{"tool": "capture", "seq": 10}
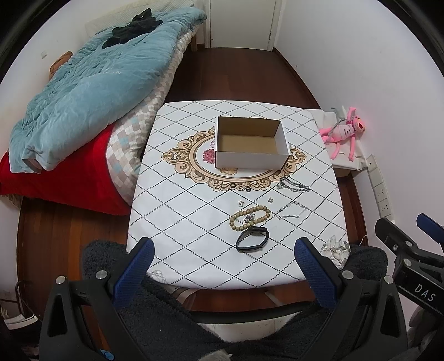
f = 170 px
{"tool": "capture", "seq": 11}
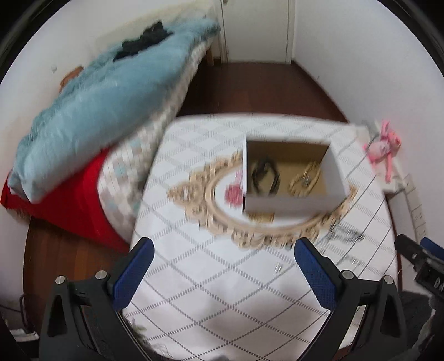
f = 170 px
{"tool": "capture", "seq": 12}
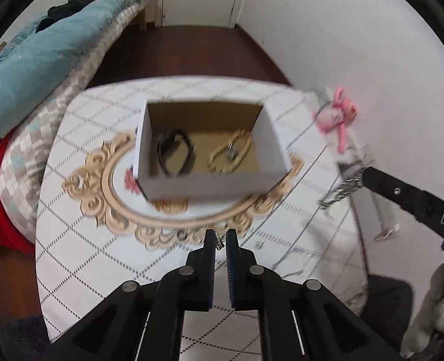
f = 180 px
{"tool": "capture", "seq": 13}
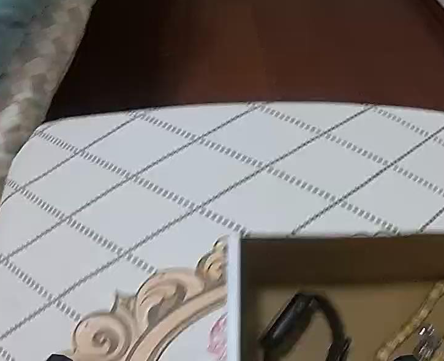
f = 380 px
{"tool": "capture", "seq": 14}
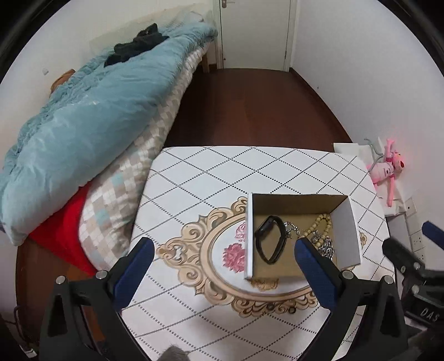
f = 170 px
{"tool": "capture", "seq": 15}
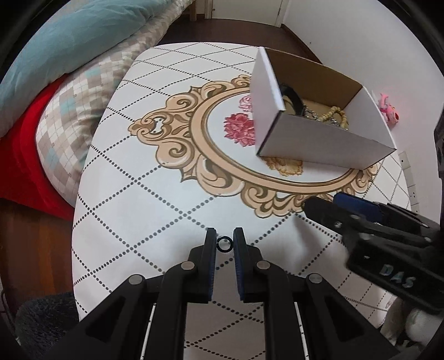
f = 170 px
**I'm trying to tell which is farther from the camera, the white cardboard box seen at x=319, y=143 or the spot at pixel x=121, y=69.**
the spot at pixel x=121, y=69

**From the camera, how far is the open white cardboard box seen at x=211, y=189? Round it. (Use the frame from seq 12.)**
22 centimetres

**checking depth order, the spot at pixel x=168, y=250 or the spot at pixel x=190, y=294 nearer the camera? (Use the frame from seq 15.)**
the spot at pixel x=190, y=294

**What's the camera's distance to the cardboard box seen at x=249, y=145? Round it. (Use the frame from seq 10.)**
46 centimetres

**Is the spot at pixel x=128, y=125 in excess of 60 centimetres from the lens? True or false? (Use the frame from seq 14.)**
false

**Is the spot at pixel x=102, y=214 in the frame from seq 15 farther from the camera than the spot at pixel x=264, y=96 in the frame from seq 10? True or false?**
false

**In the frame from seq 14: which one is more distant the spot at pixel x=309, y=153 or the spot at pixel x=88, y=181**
the spot at pixel x=309, y=153

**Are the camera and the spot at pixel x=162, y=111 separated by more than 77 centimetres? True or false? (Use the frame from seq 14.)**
false

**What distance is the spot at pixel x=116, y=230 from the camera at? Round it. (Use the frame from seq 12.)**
20 centimetres

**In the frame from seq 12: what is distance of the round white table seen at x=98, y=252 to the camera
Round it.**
19 centimetres

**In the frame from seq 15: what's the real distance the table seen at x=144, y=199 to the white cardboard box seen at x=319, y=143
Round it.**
18 centimetres

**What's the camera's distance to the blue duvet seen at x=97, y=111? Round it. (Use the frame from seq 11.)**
30 centimetres

